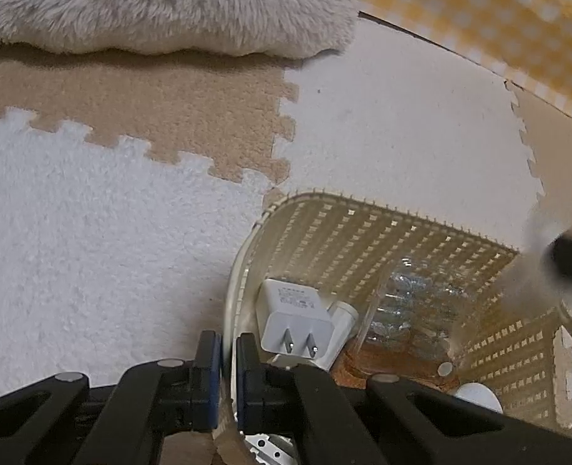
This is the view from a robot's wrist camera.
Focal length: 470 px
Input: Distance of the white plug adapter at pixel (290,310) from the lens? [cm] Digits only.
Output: 24.4
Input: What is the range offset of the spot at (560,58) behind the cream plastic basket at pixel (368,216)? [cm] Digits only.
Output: 26.8
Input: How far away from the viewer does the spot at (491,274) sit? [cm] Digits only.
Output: 26.8
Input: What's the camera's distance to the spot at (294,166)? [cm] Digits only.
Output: 35.6
